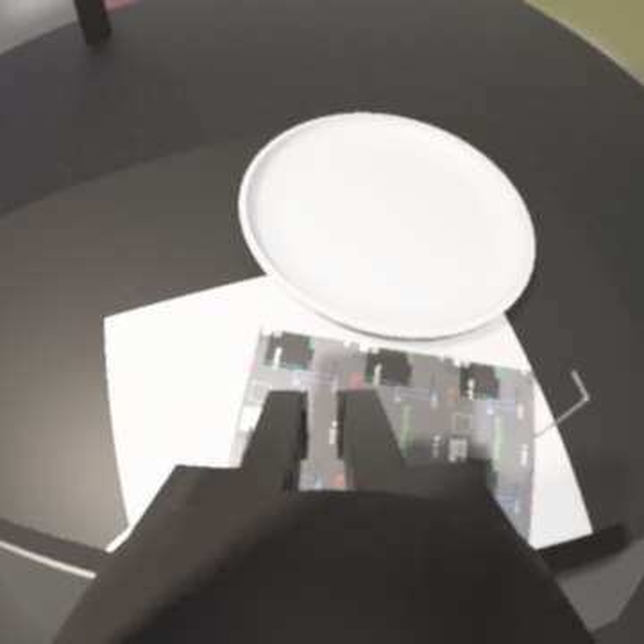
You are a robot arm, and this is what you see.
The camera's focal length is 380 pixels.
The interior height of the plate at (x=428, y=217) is 0.02 m.
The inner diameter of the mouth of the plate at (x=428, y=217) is 0.25 m.
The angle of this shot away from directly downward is 27 deg.
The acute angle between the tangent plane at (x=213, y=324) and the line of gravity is 90 deg.
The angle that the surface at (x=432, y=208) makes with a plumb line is 90 deg.
